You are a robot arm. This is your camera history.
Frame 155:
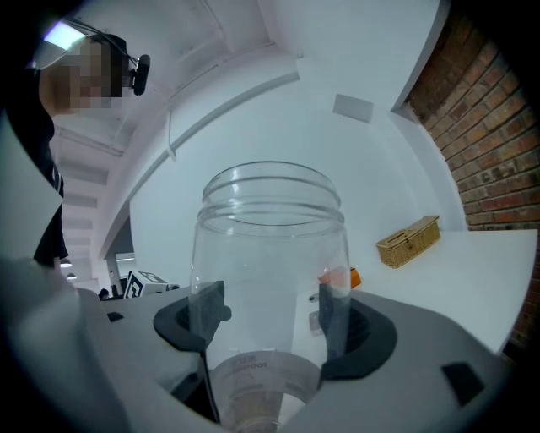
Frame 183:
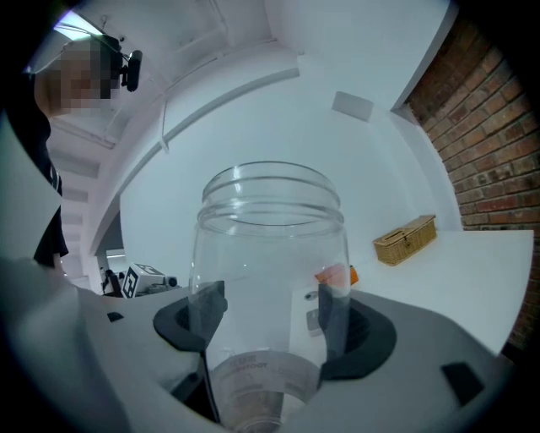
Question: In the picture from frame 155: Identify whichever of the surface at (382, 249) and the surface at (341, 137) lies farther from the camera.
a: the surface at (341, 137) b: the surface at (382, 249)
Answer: a

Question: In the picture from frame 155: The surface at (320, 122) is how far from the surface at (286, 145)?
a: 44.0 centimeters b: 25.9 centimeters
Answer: b

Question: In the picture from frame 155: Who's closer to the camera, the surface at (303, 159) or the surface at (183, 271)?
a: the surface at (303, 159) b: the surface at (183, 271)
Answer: a

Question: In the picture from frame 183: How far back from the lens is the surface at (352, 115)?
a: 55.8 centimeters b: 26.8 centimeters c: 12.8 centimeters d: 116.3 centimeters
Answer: a

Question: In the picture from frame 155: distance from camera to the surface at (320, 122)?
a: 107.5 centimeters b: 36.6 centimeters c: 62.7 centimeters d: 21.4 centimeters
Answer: c

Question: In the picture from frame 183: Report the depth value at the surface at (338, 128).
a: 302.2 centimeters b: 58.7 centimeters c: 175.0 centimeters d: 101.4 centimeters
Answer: b

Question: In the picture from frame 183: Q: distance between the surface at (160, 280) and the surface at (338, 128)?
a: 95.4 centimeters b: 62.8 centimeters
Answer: a

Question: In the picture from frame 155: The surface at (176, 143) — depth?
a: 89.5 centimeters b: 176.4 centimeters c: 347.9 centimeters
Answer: a

